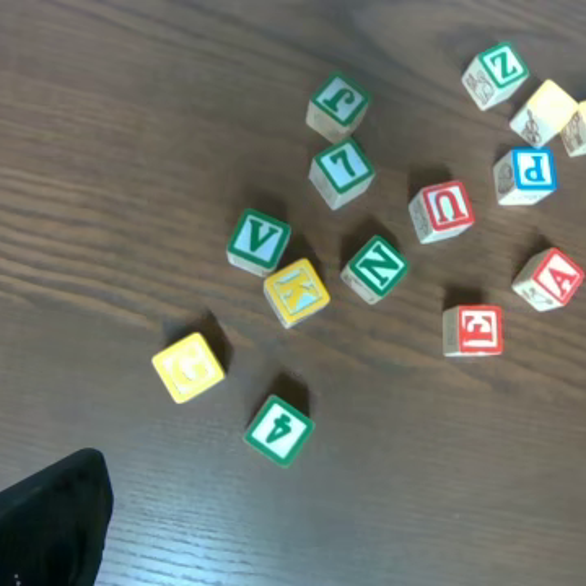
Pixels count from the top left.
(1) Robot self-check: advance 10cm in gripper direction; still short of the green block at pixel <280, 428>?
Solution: Yes.
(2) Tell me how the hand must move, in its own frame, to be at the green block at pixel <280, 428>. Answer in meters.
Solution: Move the gripper 0.044m left, 0.129m down and 0.165m forward.
